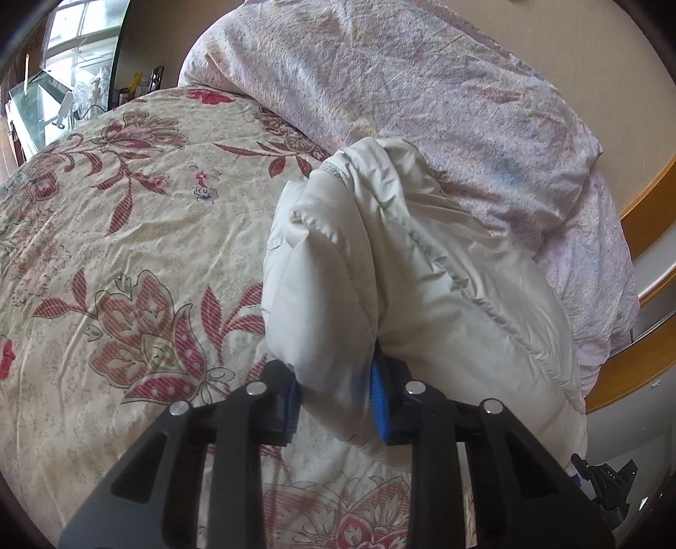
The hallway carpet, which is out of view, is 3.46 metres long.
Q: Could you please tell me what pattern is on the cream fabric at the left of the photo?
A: Red and pink flowers with leaves
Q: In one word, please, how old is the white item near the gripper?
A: Unknown
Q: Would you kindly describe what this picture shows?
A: Two dark gripper fingers are at a bunched white piece of fabric lying on a flower-patterned cover, with a rumpled pale purple cloth behind it.
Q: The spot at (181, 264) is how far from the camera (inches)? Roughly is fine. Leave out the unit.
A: 6
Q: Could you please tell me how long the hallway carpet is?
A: The hallway carpet is 3.46 metres long.
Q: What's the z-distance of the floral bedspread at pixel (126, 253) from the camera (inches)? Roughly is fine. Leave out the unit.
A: 5
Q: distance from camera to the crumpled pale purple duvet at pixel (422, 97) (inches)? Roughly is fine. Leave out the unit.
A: 10
